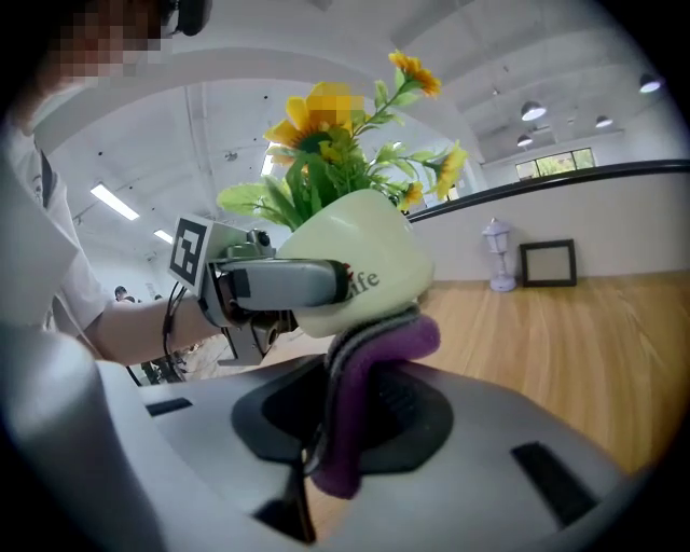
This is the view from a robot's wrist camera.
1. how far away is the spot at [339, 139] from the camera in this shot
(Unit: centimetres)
Along the camera's viewing axis, the spot at [339, 139] is 9.3 cm out.
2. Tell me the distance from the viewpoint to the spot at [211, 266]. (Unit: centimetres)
The camera sees the spot at [211, 266] at a depth of 10.3 cm.
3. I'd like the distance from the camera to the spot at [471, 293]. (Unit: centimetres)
Seen from the camera, the spot at [471, 293] lies at a depth of 39.6 cm.
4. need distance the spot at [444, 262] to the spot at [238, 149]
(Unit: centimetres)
From the spot at [444, 262] to the spot at [238, 149] it is 380.8 cm.
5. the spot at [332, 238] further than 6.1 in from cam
no
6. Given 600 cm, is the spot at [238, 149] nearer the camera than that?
yes
